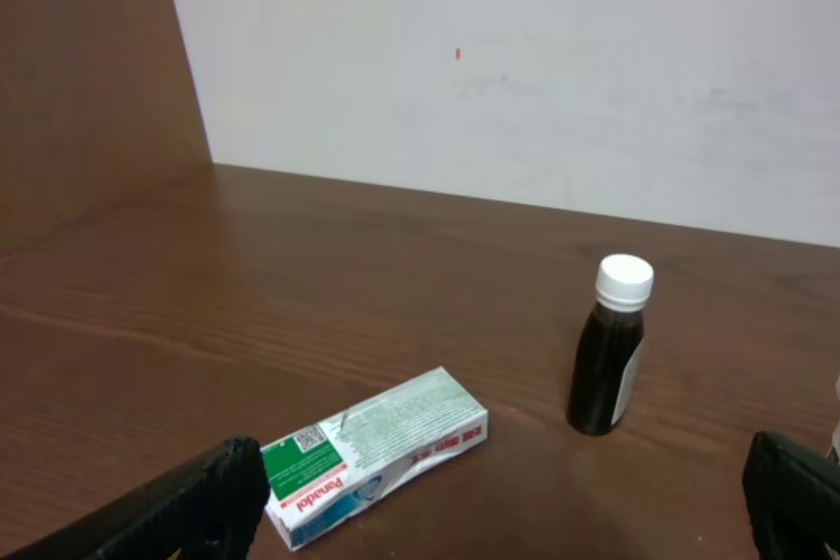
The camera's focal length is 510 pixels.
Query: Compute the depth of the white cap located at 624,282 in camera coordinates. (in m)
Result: 0.266 m.
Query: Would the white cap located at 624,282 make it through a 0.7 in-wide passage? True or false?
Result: False.
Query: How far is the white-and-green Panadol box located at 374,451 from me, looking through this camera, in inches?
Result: 10.3 in.
